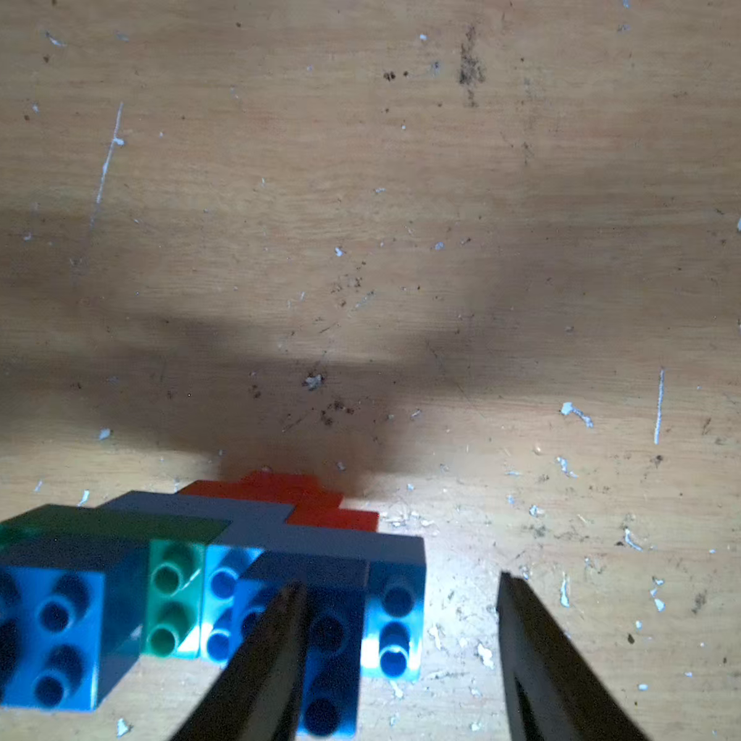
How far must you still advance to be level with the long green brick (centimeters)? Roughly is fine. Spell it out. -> Two centimetres.
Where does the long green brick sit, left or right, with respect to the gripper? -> Left.
